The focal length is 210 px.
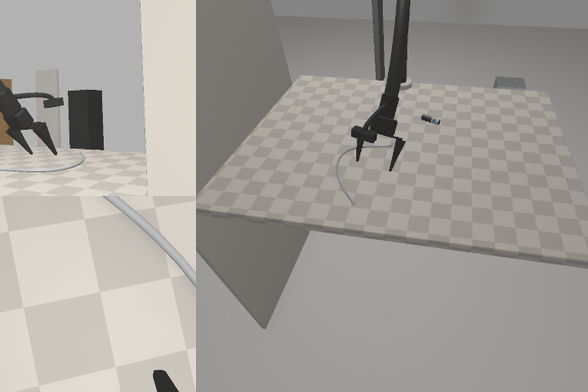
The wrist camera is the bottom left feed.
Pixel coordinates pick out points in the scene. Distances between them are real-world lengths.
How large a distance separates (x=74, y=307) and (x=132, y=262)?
54 millimetres

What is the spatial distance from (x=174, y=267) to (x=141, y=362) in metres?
0.075

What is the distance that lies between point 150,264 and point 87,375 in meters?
0.092

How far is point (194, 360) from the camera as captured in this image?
0.156m

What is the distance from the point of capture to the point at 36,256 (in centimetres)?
14.5

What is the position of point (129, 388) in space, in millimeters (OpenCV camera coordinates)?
(22, 67, 148)

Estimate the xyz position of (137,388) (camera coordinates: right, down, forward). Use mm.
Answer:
(28, 67, 149)

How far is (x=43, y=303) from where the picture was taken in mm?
144

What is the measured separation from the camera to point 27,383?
139mm

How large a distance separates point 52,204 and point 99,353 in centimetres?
11.1

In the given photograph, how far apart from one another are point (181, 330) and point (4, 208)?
0.155 m

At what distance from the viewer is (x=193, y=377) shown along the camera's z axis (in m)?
0.155

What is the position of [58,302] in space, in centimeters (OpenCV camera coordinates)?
(-2.8, 0.6, 14.5)

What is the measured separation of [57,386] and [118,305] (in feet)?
0.231

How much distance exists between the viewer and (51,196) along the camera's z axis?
0.148 meters

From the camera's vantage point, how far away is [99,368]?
14.6 cm

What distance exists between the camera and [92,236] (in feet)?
0.494

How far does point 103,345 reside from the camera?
0.484ft
